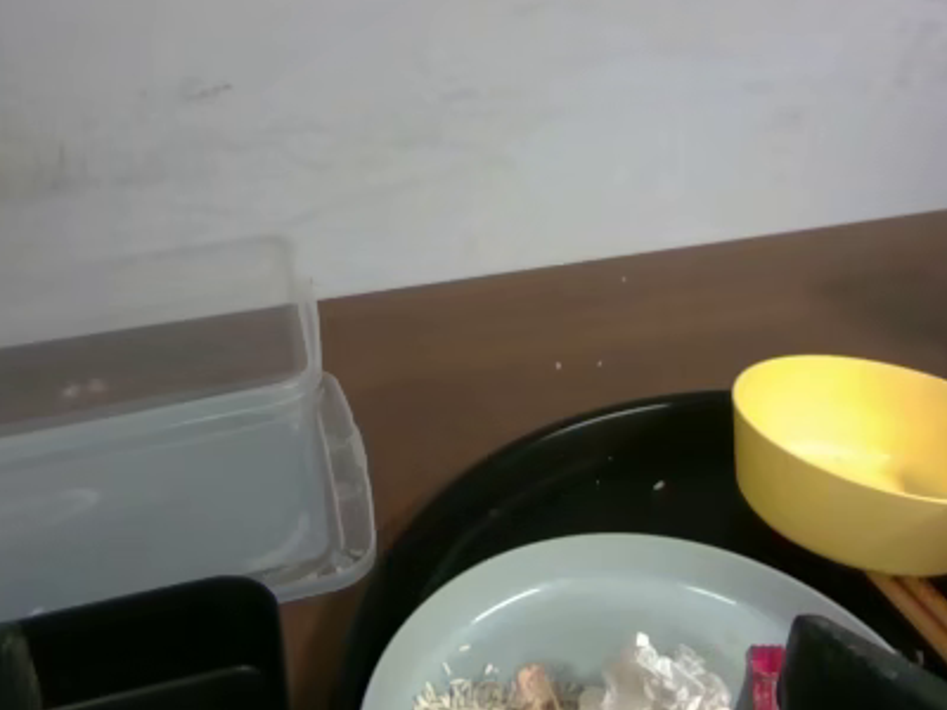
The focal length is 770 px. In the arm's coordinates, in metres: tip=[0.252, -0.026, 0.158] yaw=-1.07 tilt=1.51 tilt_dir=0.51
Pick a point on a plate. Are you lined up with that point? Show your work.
Plate: at (602, 602)
Where the gripper would land, going straight down: below the image
Gap right in the image ≈ 0.063 m
Gap up in the image ≈ 0.163 m
Image right, in the arm's axes = (cos(yaw), sin(yaw)) = (cos(-1.07), sin(-1.07)) = (0.480, -0.877)
Image up, in the arm's axes = (-sin(yaw), cos(yaw)) = (0.877, 0.480)
Move = gap right · image right + gap up · image up = 0.063 · (0.480, -0.877) + 0.163 · (0.877, 0.480) = (0.173, 0.023) m
New position = tip + move = (0.252, -0.026) + (0.173, 0.023) = (0.425, -0.003) m
Length of the move = √(0.173² + 0.023²) = 0.175 m
Lined up (within 0.02 m)? 0.175 ≥ 0.02, so no
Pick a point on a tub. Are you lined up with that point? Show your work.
Tub: at (13, 469)
Where the gripper would land, going straight down: below the image
Gap right in the image ≈ -0.157 m
Gap up in the image ≈ 0.166 m
Image right, in the arm's axes = (cos(yaw), sin(yaw)) = (cos(-1.07), sin(-1.07)) = (0.480, -0.877)
Image up, in the arm's axes = (-sin(yaw), cos(yaw)) = (0.877, 0.480)
Move = gap right · image right + gap up · image up = -0.157 · (0.480, -0.877) + 0.166 · (0.877, 0.480) = (0.070, 0.217) m
New position = tip + move = (0.252, -0.026) + (0.070, 0.217) = (0.322, 0.191) m
Length of the move = √(0.070² + 0.217²) = 0.228 m
Lined up (within 0.02 m)? 0.228 ≥ 0.02, so no
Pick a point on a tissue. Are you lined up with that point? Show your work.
Tissue: at (673, 696)
Where the gripper would land, going straight down: below the image
Gap right in the image ≈ 0.078 m
Gap up in the image ≈ 0.115 m
Image right, in the arm's axes = (cos(yaw), sin(yaw)) = (cos(-1.07), sin(-1.07)) = (0.480, -0.877)
Image up, in the arm's axes = (-sin(yaw), cos(yaw)) = (0.877, 0.480)
Move = gap right · image right + gap up · image up = 0.078 · (0.480, -0.877) + 0.115 · (0.877, 0.480) = (0.138, -0.013) m
New position = tip + move = (0.252, -0.026) + (0.138, -0.013) = (0.390, -0.039) m
Length of the move = √(0.138² + (-0.013)²) = 0.139 m
Lined up (within 0.02 m)? 0.139 ≥ 0.02, so no
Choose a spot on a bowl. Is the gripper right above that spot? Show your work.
Bowl: at (886, 462)
Where the gripper would land, going straight down: below the image
Gap right in the image ≈ 0.209 m
Gap up in the image ≈ 0.229 m
Image right, in the arm's axes = (cos(yaw), sin(yaw)) = (cos(-1.07), sin(-1.07)) = (0.480, -0.877)
Image up, in the arm's axes = (-sin(yaw), cos(yaw)) = (0.877, 0.480)
Move = gap right · image right + gap up · image up = 0.209 · (0.480, -0.877) + 0.229 · (0.877, 0.480) = (0.301, -0.073) m
New position = tip + move = (0.252, -0.026) + (0.301, -0.073) = (0.553, -0.099) m
Length of the move = √(0.301² + (-0.073)²) = 0.310 m
Lined up (within 0.02 m)? 0.310 ≥ 0.02, so no
